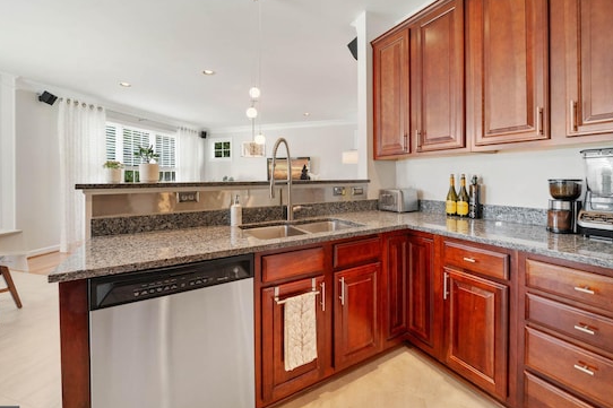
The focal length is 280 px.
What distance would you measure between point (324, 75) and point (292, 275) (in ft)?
10.9

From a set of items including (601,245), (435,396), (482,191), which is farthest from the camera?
(482,191)

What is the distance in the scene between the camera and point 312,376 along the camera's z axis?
5.09 feet

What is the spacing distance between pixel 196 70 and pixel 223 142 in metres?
4.35

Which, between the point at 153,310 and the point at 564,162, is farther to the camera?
the point at 564,162

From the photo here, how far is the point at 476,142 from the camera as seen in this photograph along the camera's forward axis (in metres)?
1.77

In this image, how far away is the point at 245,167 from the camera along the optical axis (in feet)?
25.6

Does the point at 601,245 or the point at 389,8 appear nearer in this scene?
the point at 601,245

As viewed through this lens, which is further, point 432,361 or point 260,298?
point 432,361

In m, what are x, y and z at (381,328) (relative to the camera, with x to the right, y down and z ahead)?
(0.47, 0.77, 1.82)

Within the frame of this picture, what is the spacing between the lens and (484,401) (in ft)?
5.13

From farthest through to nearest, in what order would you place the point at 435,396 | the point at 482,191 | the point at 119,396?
the point at 482,191
the point at 435,396
the point at 119,396

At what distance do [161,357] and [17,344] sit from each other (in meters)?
1.87

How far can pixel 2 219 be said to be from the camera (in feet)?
12.6

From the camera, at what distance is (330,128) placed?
7.10 meters

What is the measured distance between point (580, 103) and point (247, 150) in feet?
8.15

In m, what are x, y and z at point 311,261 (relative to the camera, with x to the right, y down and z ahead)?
(0.02, 0.30, 1.50)

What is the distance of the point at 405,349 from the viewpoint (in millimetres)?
2028

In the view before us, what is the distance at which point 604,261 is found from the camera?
1.06 m

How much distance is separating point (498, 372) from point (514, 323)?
277 millimetres

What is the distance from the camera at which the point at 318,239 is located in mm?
1486

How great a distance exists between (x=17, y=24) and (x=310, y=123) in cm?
547

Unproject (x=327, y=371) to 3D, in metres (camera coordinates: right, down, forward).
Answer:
(0.11, 0.92, 1.61)
